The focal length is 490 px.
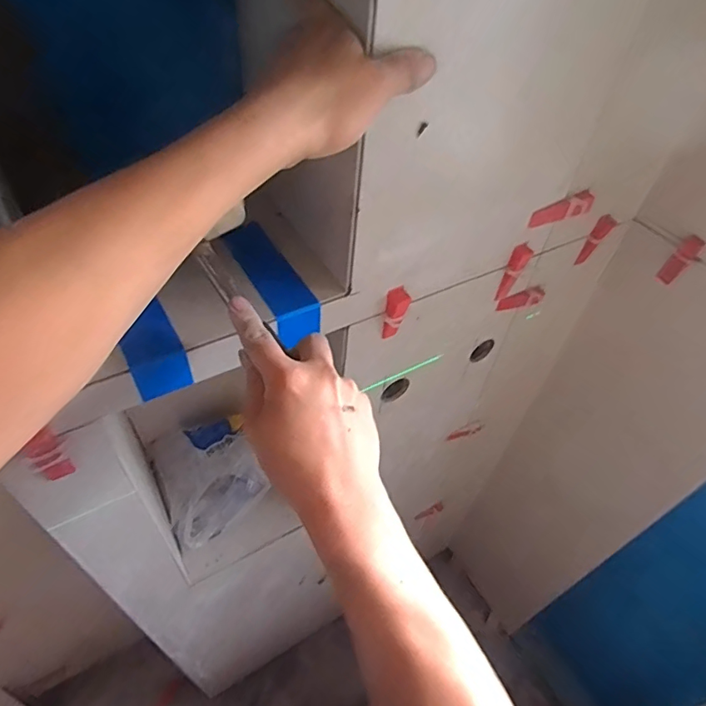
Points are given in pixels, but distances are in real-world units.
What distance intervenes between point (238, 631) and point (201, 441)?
48.1 centimetres

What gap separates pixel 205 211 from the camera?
0.260 metres

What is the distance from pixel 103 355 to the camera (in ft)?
0.872

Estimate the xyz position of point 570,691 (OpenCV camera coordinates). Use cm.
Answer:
(50.3, 78.2, 112.2)

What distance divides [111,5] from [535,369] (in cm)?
76.3

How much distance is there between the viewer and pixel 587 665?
1.078 m

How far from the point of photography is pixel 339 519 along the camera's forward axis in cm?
30.0

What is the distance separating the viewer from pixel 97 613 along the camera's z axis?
1171 millimetres

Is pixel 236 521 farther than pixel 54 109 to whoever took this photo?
Yes

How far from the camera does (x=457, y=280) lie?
53.6cm

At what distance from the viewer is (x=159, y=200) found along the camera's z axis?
0.797 feet

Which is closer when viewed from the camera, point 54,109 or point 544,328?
point 54,109

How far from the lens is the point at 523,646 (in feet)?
4.278

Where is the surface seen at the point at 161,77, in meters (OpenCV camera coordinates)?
(-0.215, -0.309, 0.544)

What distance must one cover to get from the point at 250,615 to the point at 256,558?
10.75 inches

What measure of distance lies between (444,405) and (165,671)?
110.2 cm

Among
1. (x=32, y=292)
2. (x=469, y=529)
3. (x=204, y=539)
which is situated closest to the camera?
(x=32, y=292)

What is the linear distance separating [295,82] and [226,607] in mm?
853

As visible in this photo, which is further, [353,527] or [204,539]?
[204,539]

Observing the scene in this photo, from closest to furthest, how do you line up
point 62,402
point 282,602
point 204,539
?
point 62,402 < point 204,539 < point 282,602

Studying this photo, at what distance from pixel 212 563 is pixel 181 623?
0.154 meters

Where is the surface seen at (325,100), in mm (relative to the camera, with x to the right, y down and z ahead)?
(-16, -143, 275)

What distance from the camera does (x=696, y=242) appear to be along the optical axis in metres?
0.608
